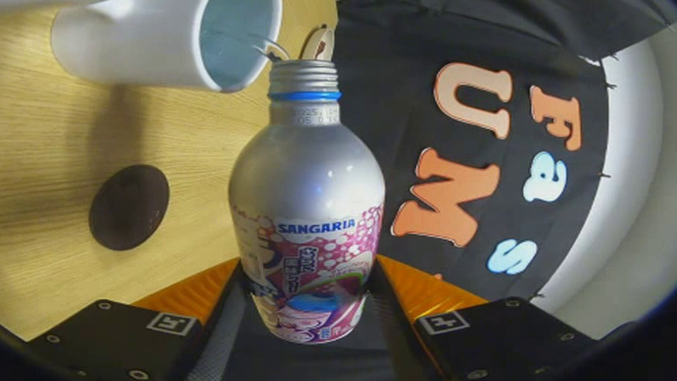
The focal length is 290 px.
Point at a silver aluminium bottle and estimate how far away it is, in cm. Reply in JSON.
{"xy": [307, 200], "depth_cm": 9.8}
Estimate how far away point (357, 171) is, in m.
0.105
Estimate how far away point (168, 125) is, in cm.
25.8
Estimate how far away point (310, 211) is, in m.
0.098
